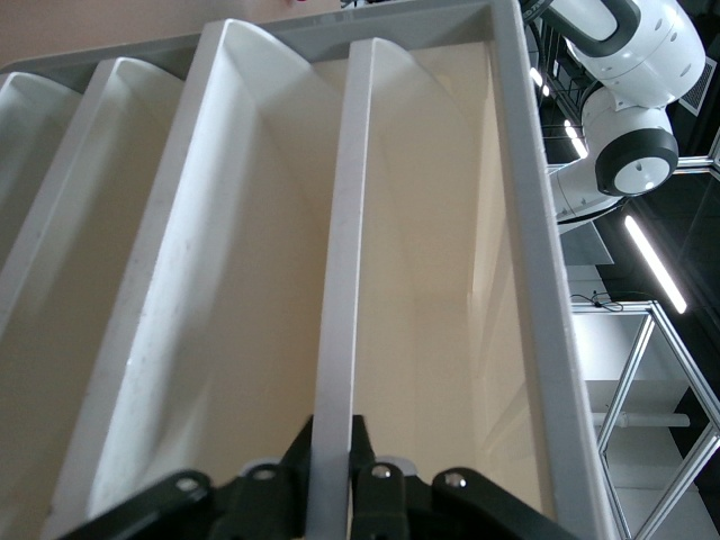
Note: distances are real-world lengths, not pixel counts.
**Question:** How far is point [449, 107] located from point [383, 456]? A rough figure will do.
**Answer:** 7 in.

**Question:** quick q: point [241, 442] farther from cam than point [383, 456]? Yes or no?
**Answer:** Yes.

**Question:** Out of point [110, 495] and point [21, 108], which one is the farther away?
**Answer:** Point [21, 108].

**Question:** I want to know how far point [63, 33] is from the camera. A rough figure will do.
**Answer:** 12 in.

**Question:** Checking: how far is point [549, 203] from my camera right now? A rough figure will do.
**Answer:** 6 in.

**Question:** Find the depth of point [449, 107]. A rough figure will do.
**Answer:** 9 in.

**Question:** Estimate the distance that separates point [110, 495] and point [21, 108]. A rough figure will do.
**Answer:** 9 in.

